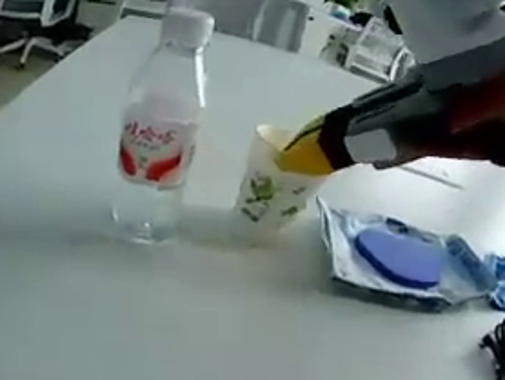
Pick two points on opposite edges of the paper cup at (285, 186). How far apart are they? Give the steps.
Actual size ≈ 5.7 cm
Opposite edges: (244, 175), (313, 194)
Apparent size = √((313 - 244)² + (194 - 175)²) = 72 px
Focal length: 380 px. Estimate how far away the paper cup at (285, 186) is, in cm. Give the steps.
Depth = focal length × actual size / apparent size = 380 × 5.7 / 72 = 30.1 cm
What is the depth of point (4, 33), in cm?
197.9
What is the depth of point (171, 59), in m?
0.203
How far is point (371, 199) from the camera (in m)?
0.477
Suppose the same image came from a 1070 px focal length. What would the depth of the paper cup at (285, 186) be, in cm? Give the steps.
Depth = focal length × actual size / apparent size = 1070 × 5.7 / 72 = 84.7 cm
